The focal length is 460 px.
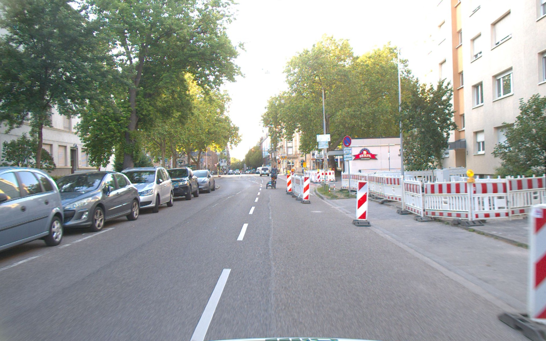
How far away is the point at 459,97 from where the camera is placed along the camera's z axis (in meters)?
31.9

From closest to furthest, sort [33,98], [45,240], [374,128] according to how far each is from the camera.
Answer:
[45,240] < [33,98] < [374,128]

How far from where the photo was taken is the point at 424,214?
1348 centimetres

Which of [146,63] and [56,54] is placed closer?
[56,54]

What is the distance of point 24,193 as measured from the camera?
8.53 m

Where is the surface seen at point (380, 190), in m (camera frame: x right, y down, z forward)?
(4.71, 0.99, 21.10)

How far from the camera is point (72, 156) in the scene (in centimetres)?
4210

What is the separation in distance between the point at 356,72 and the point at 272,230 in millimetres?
55458

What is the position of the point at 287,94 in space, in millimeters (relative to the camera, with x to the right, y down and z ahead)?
(1505, -10479, 68796)

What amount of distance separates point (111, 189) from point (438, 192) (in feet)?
29.7

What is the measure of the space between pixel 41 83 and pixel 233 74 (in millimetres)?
12479

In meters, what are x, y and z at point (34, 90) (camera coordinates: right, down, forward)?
(-9.39, -2.86, 17.72)

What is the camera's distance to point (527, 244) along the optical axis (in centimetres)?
859

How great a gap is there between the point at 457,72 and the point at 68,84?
83.6 ft

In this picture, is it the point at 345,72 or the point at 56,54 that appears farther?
the point at 345,72

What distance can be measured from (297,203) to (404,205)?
6249 millimetres

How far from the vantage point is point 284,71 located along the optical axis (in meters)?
59.4

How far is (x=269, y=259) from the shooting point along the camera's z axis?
25.6 ft

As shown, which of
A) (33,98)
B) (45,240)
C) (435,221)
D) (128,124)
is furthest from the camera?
(128,124)

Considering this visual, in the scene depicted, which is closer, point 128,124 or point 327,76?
point 128,124

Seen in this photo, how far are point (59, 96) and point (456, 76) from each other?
25820mm

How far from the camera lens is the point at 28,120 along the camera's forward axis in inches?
663

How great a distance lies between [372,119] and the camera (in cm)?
6019
